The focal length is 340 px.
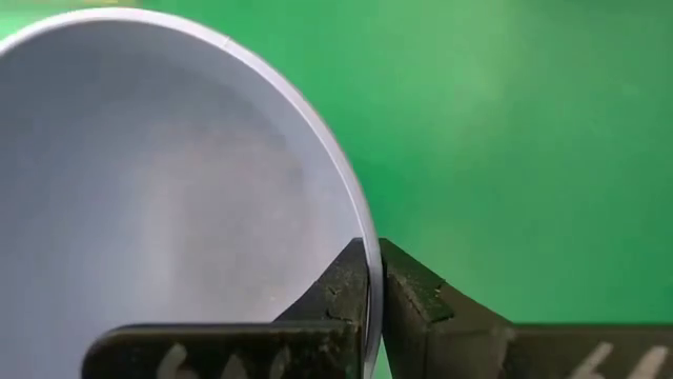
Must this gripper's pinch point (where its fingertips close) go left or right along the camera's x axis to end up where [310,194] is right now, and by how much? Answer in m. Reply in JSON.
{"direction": "left", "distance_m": 0.020}

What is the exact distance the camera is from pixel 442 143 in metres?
0.226

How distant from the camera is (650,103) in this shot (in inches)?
7.71

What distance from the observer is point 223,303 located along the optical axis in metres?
0.141

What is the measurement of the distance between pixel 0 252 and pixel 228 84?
10.8 centimetres

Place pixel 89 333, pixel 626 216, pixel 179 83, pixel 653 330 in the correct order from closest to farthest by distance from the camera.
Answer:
pixel 653 330
pixel 179 83
pixel 89 333
pixel 626 216

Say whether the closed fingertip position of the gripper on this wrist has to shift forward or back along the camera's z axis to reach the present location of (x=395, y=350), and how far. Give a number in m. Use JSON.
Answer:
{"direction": "back", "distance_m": 0.031}

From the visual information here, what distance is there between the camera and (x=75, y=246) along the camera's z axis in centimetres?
13.4

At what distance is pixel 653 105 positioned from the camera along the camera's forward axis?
196mm

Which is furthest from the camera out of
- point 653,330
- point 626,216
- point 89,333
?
point 626,216

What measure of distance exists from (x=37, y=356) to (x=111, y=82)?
0.108 metres

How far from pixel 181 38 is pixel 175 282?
0.097m

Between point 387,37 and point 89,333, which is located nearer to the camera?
point 89,333

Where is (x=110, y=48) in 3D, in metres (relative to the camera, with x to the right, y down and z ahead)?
(-0.070, -0.044, 0.103)

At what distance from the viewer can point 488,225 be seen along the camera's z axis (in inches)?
8.93

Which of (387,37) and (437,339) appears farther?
(387,37)

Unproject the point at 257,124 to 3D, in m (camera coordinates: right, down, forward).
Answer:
(-0.028, -0.023, 0.117)

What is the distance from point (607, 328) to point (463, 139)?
201mm

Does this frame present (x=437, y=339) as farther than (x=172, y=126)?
No

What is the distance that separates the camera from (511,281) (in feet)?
0.749

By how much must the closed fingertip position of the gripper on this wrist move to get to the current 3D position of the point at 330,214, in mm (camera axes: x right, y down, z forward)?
(-13, -12, 7)

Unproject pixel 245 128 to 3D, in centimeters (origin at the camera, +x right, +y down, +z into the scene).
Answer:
(-3.3, -2.2, 11.9)

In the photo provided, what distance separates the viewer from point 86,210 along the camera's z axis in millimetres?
133

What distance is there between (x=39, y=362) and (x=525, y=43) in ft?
0.942

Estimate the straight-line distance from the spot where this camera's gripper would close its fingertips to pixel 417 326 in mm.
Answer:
48

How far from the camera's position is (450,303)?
2.54 inches

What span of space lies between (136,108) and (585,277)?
0.264 m
